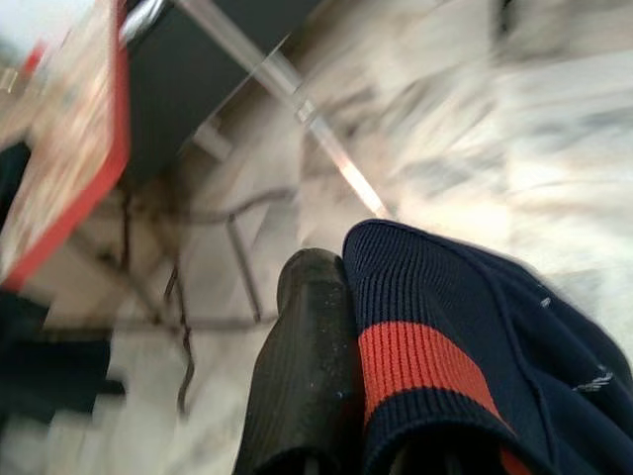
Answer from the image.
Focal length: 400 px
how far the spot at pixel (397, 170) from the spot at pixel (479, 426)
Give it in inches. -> roughly 42.4 inches
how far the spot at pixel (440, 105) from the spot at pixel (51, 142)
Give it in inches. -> roughly 37.0 inches
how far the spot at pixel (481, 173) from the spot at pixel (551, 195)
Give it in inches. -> roughly 6.5 inches
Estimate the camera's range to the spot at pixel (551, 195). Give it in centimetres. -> roughly 84.5 centimetres
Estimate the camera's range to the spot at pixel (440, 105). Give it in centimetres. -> roughly 111.8 centimetres
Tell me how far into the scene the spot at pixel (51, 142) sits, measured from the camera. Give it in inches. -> roughly 20.2 inches
